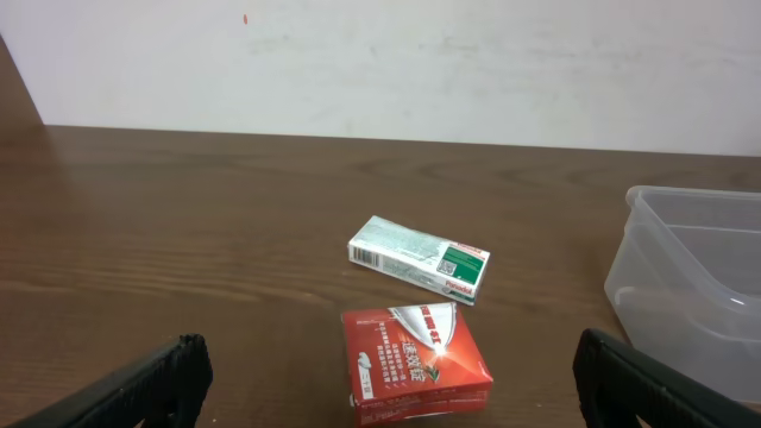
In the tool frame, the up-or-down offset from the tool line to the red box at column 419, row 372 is 11.7 cm down.
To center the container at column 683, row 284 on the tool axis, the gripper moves 18.8 cm right and 7.2 cm down.
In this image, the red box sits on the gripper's right.
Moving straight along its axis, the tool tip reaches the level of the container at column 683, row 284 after 12.5 cm.
